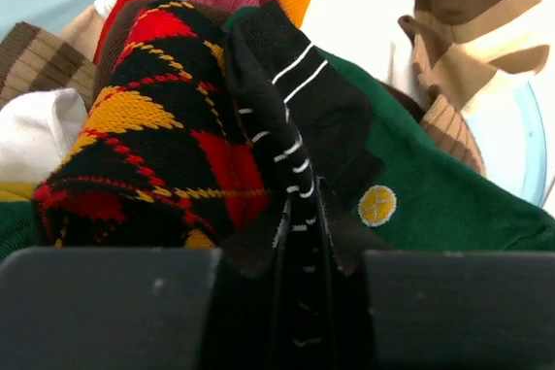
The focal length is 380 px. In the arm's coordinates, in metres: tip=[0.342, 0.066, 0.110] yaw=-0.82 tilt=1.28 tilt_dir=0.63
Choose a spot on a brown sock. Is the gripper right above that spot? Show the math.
Brown sock: pixel (37, 60)
Spot straight below the gripper: (302, 189)
Error right in the image ~ -0.105 m
Error up in the image ~ 0.050 m
Image right, in the arm's axes = (cos(yaw), sin(yaw)) = (cos(-0.82), sin(-0.82)) = (0.682, -0.731)
Image up, in the arm's axes = (-sin(yaw), cos(yaw)) = (0.731, 0.682)
Move = error right * image right + error up * image up = -0.105 * (0.682, -0.731) + 0.050 * (0.731, 0.682) = (-0.035, 0.111) m
Target = tip + move = (0.342, 0.066) + (-0.035, 0.111) = (0.307, 0.177) m
Length of the move = sqrt((-0.035)**2 + 0.111**2) = 0.116 m
Lined up (within 0.02 m)? 0.116 >= 0.02, so no
